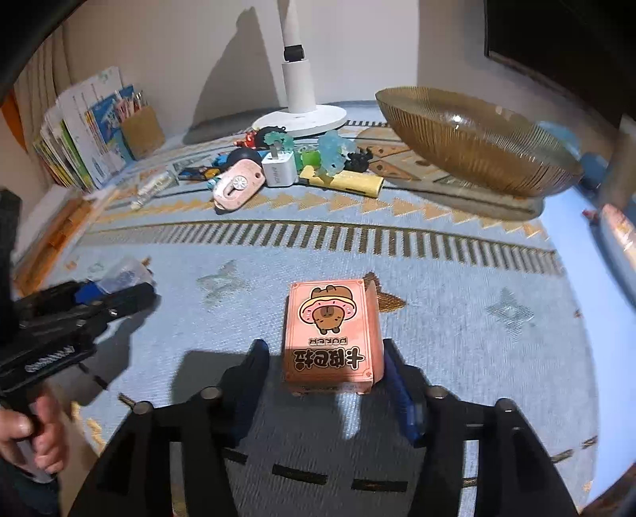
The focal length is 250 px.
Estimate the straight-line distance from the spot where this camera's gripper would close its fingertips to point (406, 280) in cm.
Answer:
6.8

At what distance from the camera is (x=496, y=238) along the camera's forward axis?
0.164 metres

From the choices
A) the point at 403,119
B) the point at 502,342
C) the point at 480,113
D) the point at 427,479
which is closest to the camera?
the point at 427,479

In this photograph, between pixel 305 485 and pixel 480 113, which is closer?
pixel 305 485

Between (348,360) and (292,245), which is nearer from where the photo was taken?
(348,360)

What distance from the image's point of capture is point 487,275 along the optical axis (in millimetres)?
145

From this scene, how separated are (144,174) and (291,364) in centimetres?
46.5

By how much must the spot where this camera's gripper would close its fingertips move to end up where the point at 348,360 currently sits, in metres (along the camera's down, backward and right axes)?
(-0.001, 0.024, 0.011)

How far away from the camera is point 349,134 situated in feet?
0.995

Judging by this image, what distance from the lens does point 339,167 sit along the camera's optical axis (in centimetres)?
20.4

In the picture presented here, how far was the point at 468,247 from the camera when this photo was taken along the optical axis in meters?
0.161

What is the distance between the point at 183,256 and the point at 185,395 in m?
0.118

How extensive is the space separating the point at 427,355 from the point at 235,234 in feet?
0.549

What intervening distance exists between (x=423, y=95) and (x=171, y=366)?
0.438 m

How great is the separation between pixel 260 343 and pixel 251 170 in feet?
0.571

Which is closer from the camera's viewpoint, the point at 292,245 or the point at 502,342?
the point at 502,342

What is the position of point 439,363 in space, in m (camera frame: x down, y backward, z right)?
(0.044, -0.115, 0.064)

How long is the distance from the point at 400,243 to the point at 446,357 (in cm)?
8.7

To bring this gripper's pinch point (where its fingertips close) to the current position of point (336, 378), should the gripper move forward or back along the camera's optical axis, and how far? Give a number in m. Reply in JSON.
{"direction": "back", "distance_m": 0.027}

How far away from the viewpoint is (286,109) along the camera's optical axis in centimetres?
37.7

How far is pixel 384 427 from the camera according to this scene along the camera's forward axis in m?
0.100

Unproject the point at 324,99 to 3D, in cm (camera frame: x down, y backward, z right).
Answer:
(-35.7, -38.2, 0.7)

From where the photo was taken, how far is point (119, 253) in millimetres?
204

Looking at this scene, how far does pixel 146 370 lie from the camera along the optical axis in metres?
0.125

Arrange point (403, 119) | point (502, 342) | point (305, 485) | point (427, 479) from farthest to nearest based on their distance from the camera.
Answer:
point (403, 119) → point (502, 342) → point (305, 485) → point (427, 479)

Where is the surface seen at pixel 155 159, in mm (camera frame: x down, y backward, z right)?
(-257, -381, -349)

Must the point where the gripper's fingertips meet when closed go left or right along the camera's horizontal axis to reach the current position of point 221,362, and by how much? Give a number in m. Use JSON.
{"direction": "left", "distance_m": 0.059}
